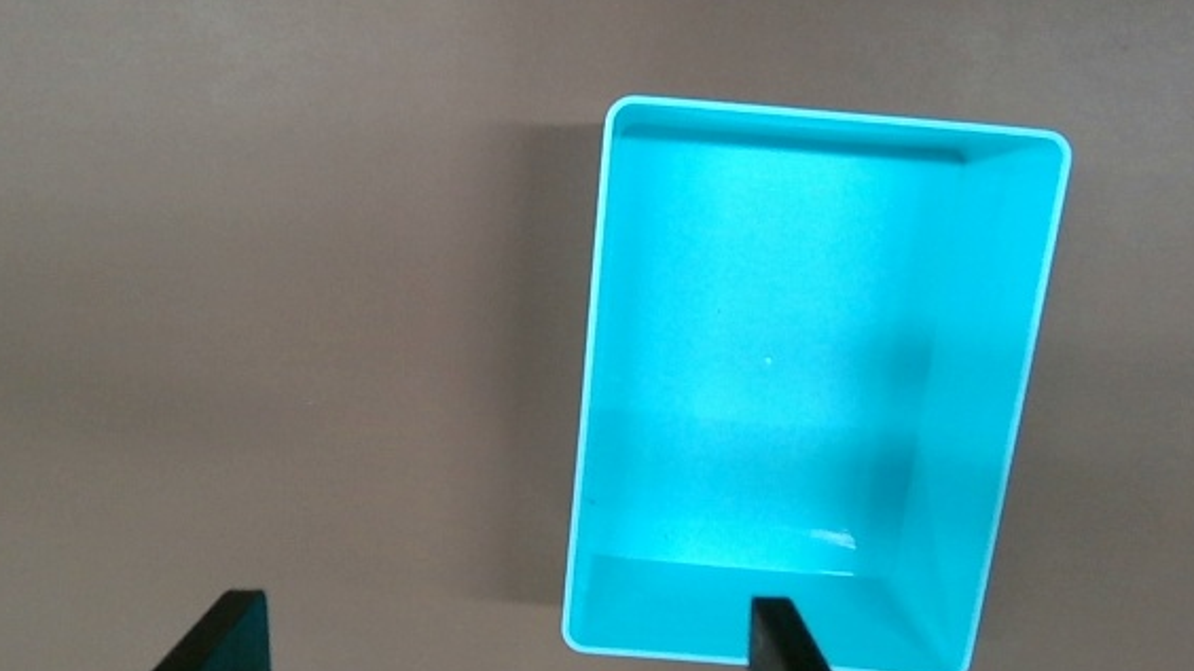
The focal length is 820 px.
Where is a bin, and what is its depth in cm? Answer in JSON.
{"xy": [830, 121], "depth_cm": 43.0}
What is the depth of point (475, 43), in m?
0.51
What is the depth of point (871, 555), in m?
0.57
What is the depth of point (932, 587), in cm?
51.8
